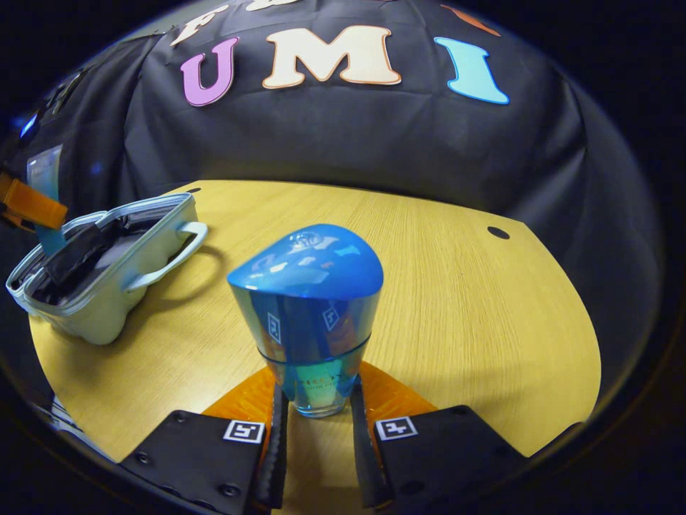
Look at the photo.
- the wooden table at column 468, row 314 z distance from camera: 0.23 meters
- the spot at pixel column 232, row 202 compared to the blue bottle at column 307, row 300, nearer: The blue bottle at column 307, row 300
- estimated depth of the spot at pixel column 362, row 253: 0.07 meters
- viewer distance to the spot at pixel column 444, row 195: 0.58 meters
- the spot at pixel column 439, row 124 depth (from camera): 0.47 meters
